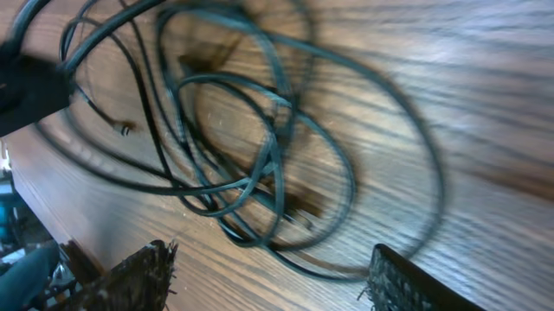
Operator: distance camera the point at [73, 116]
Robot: 37.6 cm
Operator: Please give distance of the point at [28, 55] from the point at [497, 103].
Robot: 18.0 cm
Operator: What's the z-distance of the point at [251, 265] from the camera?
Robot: 20.7 cm
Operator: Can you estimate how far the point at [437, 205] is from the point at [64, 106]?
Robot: 16.6 cm
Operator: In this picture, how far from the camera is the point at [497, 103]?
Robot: 10.3 cm
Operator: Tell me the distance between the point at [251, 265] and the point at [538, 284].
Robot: 15.8 cm
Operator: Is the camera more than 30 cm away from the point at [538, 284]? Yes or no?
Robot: no
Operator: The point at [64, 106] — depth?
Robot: 11.8 cm
